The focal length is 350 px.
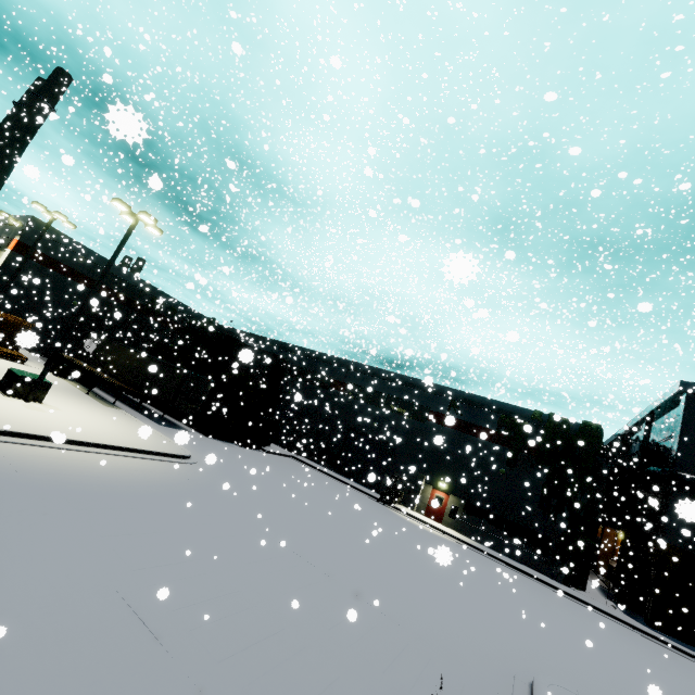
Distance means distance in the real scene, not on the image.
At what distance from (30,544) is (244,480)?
38.2 feet

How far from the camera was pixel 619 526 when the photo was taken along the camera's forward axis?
34.5 meters

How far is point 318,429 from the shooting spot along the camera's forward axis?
35375mm

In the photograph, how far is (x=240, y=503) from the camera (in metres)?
14.1

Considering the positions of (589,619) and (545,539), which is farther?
(545,539)

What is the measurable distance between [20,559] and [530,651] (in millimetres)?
14078

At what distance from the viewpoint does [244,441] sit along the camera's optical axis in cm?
2800

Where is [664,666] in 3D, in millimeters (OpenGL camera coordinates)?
(13892, -13987, -15250)

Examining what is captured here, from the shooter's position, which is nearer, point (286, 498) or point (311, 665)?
point (311, 665)

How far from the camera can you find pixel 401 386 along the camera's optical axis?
33500 mm

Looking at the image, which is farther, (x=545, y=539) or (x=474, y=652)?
(x=545, y=539)

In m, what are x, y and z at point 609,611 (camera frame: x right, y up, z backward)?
(15.35, -15.48, -20.34)

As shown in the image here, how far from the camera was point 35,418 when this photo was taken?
1344 cm

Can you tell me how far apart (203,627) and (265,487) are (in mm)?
12257

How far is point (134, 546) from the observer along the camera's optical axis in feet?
26.4

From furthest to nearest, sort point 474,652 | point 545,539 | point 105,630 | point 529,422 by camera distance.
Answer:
1. point 529,422
2. point 545,539
3. point 474,652
4. point 105,630

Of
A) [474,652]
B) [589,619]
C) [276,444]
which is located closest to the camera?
[474,652]

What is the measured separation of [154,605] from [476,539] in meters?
25.8

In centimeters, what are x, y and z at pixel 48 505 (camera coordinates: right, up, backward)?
(-718, -379, -834)

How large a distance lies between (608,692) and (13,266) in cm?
4476

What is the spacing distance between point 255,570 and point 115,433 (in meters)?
10.7

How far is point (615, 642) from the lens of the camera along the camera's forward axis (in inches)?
625

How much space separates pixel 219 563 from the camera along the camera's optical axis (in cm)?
888
